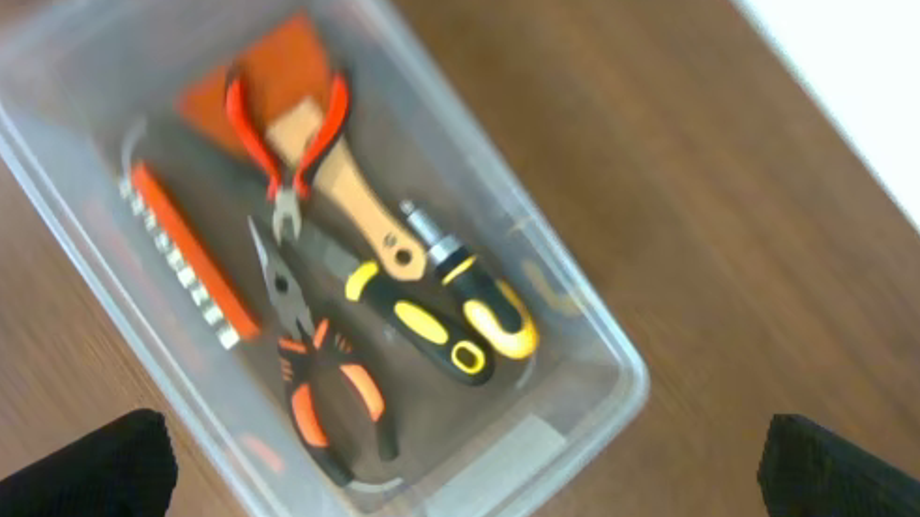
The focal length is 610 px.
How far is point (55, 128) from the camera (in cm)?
36.9
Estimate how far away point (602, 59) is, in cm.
43.6
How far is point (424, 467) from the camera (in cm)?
37.3
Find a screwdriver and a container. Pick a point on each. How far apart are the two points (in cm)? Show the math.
Screwdriver: pixel (495, 310), depth ≈ 36.4 cm
Container: pixel (79, 75), depth ≈ 37.5 cm
Difference in the image plane ≈ 29.5 cm
Depth difference = 37.5 - 36.4 = 1.1 cm
Distance = √(difference in the image plane² + depth difference²) = √(29.5² + 1.1²) = 29.5 cm
